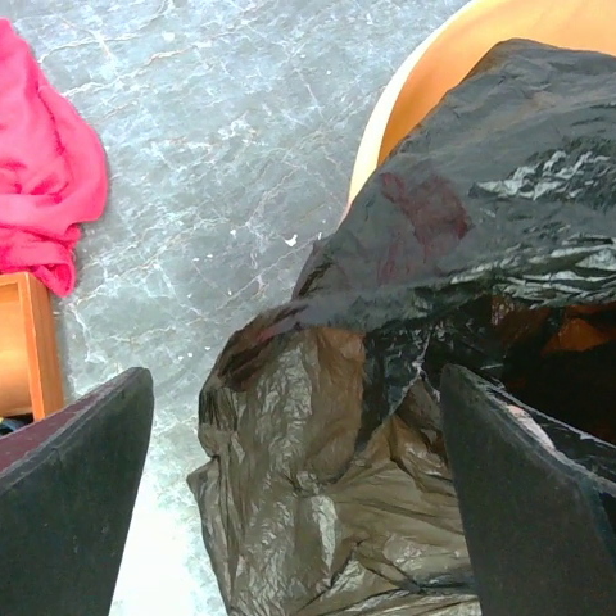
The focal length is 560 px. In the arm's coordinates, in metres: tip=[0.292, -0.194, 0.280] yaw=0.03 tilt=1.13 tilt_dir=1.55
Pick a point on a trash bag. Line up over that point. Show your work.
Trash bag: pixel (581, 250)
Spot straight below the gripper: (283, 391)
Offset right in the image ≈ 0.063 m
Offset up in the image ≈ 0.026 m
Image right, in the arm's axes = (cos(yaw), sin(yaw)) = (cos(0.03), sin(0.03)) = (1.000, 0.030)
Image up, in the arm's axes = (-sin(yaw), cos(yaw)) = (-0.030, 1.000)
Move = offset right × image right + offset up × image up = 0.063 × (1.000, 0.030) + 0.026 × (-0.030, 1.000) = (0.062, 0.028) m
Target = tip + move = (0.292, -0.194) + (0.062, 0.028) = (0.354, -0.166) m
Length of the move = √(0.062² + 0.028²) = 0.068 m
Already lined up (within 0.02 m)? 0.068 ≥ 0.02, so no
